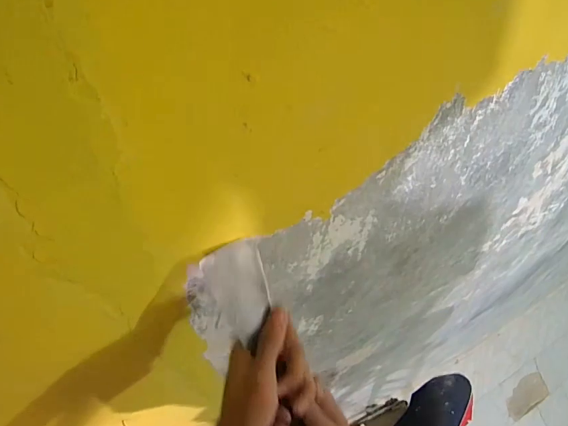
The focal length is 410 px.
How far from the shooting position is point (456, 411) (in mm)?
650

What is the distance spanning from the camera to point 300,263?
15.67 inches

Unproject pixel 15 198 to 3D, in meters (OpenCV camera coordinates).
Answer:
(-0.144, -0.011, 0.189)

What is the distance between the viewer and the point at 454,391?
2.243ft

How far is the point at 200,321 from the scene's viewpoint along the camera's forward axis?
0.406m

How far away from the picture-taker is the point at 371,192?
357mm

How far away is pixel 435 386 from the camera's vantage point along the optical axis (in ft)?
2.342

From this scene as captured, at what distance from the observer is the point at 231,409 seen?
0.312 meters

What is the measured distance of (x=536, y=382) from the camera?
2343 millimetres

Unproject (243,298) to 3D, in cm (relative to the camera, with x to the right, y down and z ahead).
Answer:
(-3.2, 6.7, 31.9)

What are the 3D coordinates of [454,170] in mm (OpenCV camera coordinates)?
(175, -46, 398)

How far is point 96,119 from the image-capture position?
181mm
